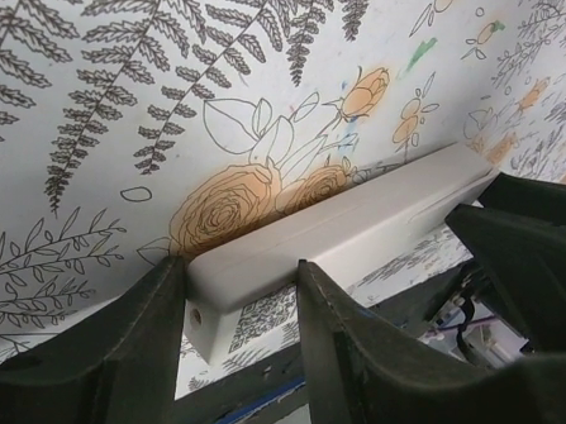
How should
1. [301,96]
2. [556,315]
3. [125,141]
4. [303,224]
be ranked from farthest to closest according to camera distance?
1. [556,315]
2. [303,224]
3. [301,96]
4. [125,141]

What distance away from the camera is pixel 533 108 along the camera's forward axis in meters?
0.265

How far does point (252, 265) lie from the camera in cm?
14.5

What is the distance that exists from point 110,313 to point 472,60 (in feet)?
0.511

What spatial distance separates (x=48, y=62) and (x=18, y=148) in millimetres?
18

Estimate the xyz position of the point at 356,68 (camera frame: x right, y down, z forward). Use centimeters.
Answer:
(2.1, -4.1, 14.2)

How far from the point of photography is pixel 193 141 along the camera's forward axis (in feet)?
0.389

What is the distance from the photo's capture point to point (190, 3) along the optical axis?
0.306 ft

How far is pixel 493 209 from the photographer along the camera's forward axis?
213mm

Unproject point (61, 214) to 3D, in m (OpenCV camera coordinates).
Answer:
(-0.049, 0.001, 0.107)

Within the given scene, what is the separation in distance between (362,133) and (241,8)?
77mm

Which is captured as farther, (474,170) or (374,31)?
(474,170)

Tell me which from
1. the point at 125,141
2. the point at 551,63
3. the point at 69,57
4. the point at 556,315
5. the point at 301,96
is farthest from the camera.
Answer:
the point at 551,63

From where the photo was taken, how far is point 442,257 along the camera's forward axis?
0.359 metres

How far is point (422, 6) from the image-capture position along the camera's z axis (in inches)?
5.62

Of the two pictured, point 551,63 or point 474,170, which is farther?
point 551,63

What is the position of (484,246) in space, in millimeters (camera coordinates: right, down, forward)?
(84, 14, 215)

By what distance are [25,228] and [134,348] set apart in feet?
0.142

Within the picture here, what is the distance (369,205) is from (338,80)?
5.3 cm

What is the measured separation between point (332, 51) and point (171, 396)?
9.6 cm

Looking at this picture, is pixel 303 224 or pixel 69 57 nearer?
pixel 69 57

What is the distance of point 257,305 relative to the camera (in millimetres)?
143

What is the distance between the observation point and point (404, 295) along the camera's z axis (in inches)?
14.44
